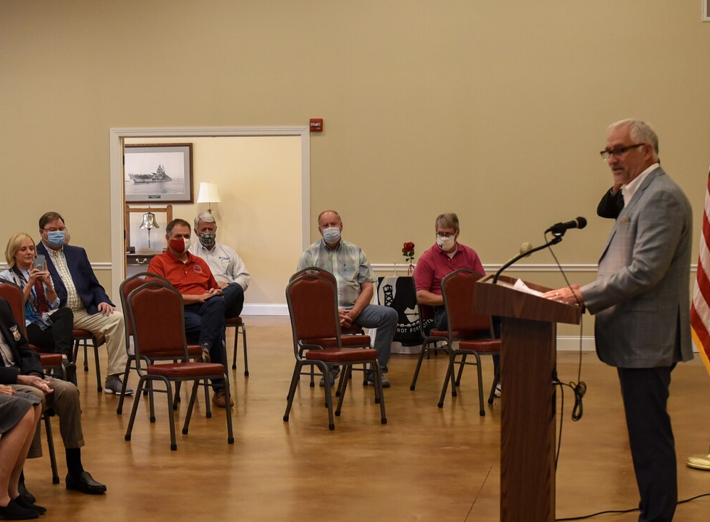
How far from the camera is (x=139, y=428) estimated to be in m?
7.74

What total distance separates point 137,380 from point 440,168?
4.06 meters

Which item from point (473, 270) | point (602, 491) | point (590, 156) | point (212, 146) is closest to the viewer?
point (602, 491)

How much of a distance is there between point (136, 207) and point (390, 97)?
4.16 meters

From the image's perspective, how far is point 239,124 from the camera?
12182 mm

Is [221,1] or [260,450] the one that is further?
[221,1]

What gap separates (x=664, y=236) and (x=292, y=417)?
155 inches

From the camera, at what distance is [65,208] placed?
491 inches

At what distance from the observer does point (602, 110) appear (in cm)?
1162

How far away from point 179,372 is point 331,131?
5.14 metres

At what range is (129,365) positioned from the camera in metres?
9.06

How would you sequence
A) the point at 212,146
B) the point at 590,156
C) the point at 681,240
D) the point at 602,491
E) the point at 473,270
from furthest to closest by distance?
the point at 212,146, the point at 590,156, the point at 473,270, the point at 602,491, the point at 681,240

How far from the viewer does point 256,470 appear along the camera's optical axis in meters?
6.52

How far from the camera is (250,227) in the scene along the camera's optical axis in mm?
15155

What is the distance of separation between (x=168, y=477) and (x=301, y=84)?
6.37 meters

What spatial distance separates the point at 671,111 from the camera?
37.7 feet

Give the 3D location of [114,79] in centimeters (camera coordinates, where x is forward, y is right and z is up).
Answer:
(1237, -235, 178)

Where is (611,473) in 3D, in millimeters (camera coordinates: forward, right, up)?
(6427, 1270, -1064)

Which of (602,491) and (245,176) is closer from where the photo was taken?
(602,491)

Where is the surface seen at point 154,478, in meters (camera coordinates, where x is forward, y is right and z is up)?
(6.32, -1.01, -1.10)

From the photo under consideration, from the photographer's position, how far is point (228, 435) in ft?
24.3

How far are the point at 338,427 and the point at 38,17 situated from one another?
6.58 m

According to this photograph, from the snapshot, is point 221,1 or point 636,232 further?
point 221,1
